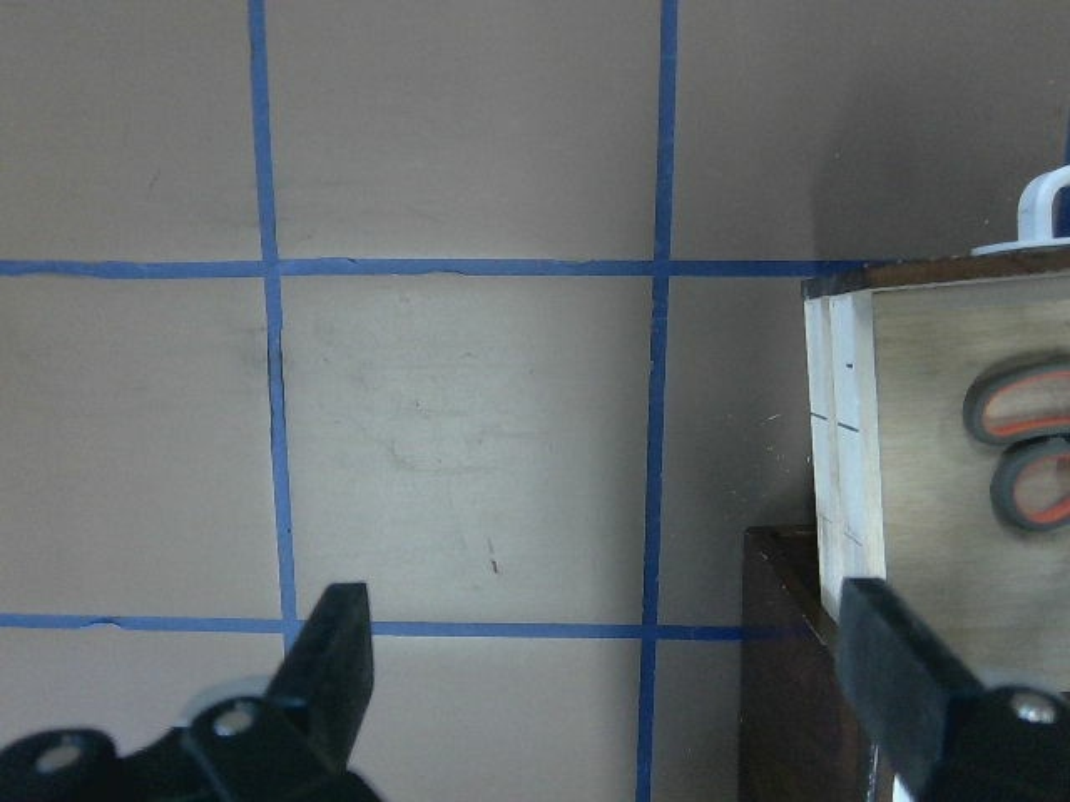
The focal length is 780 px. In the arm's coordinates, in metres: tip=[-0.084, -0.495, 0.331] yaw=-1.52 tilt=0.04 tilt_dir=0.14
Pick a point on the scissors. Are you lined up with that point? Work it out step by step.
Scissors: at (1015, 408)
Spot straight below the gripper: (581, 373)
Gap right in the image ≈ 0.203 m
Gap up in the image ≈ -0.004 m
Image right, in the arm's axes = (cos(yaw), sin(yaw)) = (cos(-1.52), sin(-1.52)) = (0.051, -0.999)
Image up, in the arm's axes = (-sin(yaw), cos(yaw)) = (0.999, 0.051)
Move = gap right * image right + gap up * image up = 0.203 * (0.051, -0.999) + (-0.004) * (0.999, 0.051) = (0.006, -0.203) m
New position = tip + move = (-0.084, -0.495) + (0.006, -0.203) = (-0.078, -0.698) m
Length of the move = sqrt(0.006^2 + (-0.203)^2) = 0.203 m
Lined up (within 0.02 m)? 0.203 >= 0.02, so no
